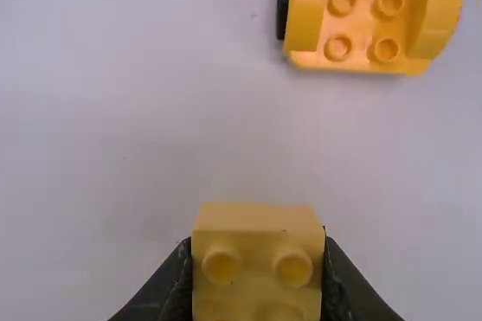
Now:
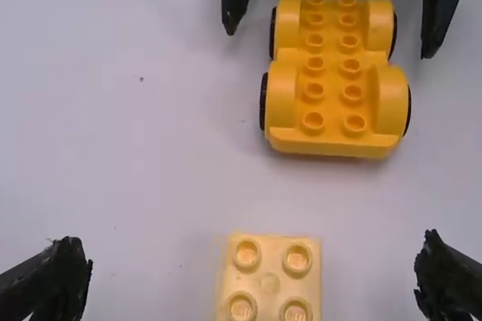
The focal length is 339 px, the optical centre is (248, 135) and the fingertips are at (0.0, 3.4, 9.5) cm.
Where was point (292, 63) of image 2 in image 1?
out of view
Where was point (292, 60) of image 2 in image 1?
out of view
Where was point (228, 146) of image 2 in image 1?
[240, 52]
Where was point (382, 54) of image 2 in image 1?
out of view
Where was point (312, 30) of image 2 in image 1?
out of view
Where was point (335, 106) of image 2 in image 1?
[366, 20]
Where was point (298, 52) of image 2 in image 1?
out of view
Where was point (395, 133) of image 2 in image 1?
[430, 57]
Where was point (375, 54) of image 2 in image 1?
out of view
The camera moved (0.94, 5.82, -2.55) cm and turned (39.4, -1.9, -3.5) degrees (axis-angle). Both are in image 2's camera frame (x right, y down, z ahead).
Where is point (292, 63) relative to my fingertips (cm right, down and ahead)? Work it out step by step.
In image 1: out of view, so can't triangulate
Estimated depth ≈ 14.8 cm
Right of the camera = (x - centre x) · depth / focal length = (292 - 248) · 14.8 / 339 = 1.9 cm
Down from the camera = (y - centre y) · depth / focal length = (63 - 135) · 14.8 / 339 = -3.1 cm
From the fingertips = (right, down, depth) - fingertips = (1.9, -3.1, 14.8) - (0.0, 3.4, 9.5) = (1.9, -6.5, 5.3) cm
Between the fingers? no
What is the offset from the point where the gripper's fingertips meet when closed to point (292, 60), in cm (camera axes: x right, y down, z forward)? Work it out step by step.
In image 1: out of view, so can't triangulate
Estimated depth ≈ 15.6 cm
Right of the camera = (x - centre x) · depth / focal length = (292 - 248) · 15.6 / 339 = 2.0 cm
Down from the camera = (y - centre y) · depth / focal length = (60 - 135) · 15.6 / 339 = -3.5 cm
From the fingertips = (right, down, depth) - fingertips = (2.0, -3.5, 15.6) - (0.0, 3.4, 9.5) = (2.0, -6.9, 6.1) cm
Between the fingers? no
